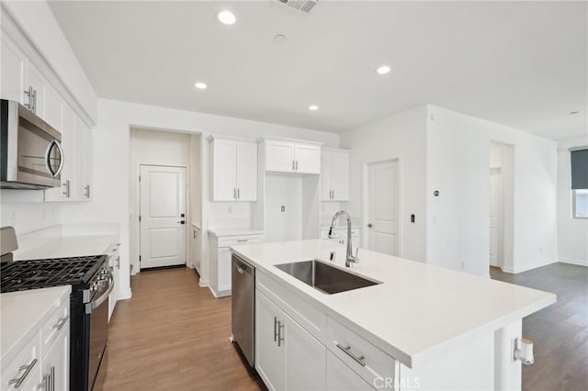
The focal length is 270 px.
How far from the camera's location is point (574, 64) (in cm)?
271

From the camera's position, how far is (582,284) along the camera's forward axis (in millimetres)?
4430

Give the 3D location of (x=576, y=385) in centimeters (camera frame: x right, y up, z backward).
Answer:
(214, -144, -201)

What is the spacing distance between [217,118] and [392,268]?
362 cm

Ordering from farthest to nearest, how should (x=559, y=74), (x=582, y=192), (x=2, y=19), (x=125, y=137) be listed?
1. (x=582, y=192)
2. (x=125, y=137)
3. (x=559, y=74)
4. (x=2, y=19)

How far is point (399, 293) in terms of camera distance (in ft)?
4.42

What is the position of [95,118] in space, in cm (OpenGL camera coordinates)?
(-253, 97, -337)

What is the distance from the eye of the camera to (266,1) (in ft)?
6.00

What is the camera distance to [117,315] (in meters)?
3.16

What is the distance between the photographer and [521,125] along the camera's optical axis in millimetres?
4953

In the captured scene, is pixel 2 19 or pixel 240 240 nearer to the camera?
pixel 2 19

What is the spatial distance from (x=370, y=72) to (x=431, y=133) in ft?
5.09

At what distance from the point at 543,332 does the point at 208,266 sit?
4242 mm

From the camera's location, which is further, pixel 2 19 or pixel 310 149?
pixel 310 149

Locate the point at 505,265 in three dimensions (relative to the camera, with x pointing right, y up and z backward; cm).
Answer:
(423, -140, -530)

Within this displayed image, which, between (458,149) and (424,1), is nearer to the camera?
(424,1)

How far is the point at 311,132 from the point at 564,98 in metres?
3.74

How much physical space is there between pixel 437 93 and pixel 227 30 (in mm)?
2687

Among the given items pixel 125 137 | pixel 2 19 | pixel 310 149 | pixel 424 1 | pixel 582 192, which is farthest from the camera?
pixel 582 192

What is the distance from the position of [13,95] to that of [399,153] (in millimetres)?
4213

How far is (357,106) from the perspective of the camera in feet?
12.8

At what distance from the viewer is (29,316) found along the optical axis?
1084 millimetres

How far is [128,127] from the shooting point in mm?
3730
